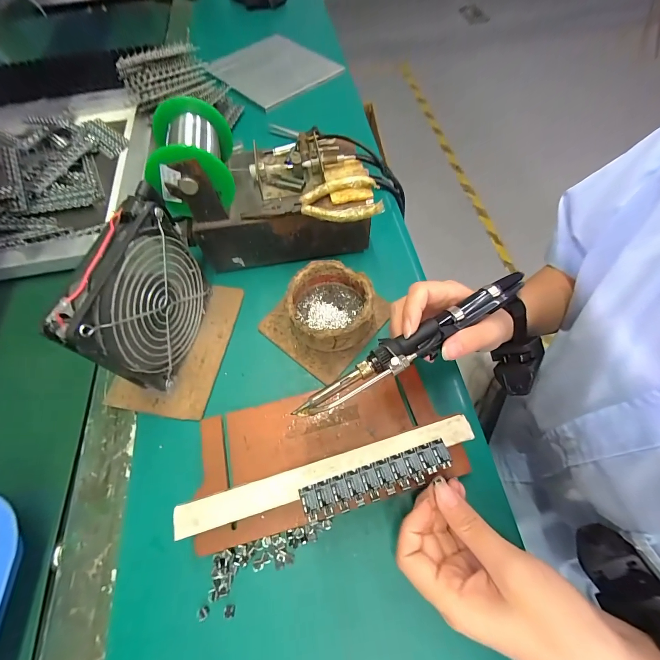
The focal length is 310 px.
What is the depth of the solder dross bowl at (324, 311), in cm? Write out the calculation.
Opposite edges: (329, 260), (329, 352)
Real size parallel to the image plane ≈ 9.0 cm
Size in pixels = 352 − 260 = 92 px
Depth = focal length × real size / size in pixels = 310 × 9.0 / 92 = 30.3 cm
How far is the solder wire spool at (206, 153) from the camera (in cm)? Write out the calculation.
Opposite edges: (189, 96), (189, 216)
Real size parallel to the image plane ≈ 11.0 cm
Size in pixels = 216 − 96 = 120 px
Depth = focal length × real size / size in pixels = 310 × 11.0 / 120 = 28.4 cm
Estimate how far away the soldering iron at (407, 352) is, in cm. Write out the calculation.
Opposite edges: (292, 413), (516, 293)
Real size parallel to the image plane ≈ 19.0 cm
Size in pixels = √((516 − 292)² + (413 − 293)²) = 254 px
Depth = focal length × real size / size in pixels = 310 × 19.0 / 254 = 23.2 cm
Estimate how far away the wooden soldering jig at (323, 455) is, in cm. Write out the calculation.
Opposite edges: (173, 515), (468, 421)
Real size parallel to the image plane ≈ 24.9 cm
Size in pixels = √((468 − 173)² + (515 − 421)²) = 310 px
Depth = focal length × real size / size in pixels = 310 × 24.9 / 310 = 24.9 cm
